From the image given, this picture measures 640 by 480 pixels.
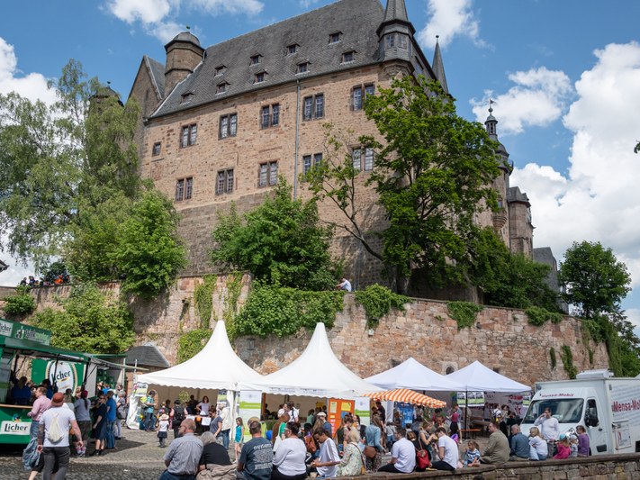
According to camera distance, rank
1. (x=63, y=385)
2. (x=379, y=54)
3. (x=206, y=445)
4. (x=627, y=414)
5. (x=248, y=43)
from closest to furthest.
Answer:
(x=206, y=445) → (x=627, y=414) → (x=63, y=385) → (x=379, y=54) → (x=248, y=43)

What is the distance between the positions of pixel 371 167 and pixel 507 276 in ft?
27.7

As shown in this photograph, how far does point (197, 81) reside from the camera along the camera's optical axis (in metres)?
41.1

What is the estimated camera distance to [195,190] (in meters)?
37.7

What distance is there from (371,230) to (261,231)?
228 inches

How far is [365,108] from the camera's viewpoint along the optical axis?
1153 inches

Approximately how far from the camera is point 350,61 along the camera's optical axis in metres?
34.3

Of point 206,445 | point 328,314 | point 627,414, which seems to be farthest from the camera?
point 328,314

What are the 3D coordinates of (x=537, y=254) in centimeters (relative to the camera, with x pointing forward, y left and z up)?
(7646, -2473, -163)

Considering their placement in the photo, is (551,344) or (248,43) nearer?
(551,344)

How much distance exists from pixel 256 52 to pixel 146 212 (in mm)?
15208

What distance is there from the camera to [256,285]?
88.5 feet

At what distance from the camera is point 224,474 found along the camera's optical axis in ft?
26.5

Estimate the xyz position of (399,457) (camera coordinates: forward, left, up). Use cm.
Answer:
(1039, -122, -335)

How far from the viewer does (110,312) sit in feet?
91.0

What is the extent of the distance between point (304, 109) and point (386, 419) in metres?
19.8

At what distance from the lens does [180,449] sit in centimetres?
800

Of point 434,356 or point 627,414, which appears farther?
point 434,356

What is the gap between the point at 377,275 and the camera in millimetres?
30845

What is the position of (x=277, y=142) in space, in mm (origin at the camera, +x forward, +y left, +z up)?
(35425, 2231, 5127)

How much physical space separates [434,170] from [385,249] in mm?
3853

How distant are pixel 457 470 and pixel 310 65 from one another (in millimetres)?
28393

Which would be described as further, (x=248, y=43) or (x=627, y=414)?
(x=248, y=43)
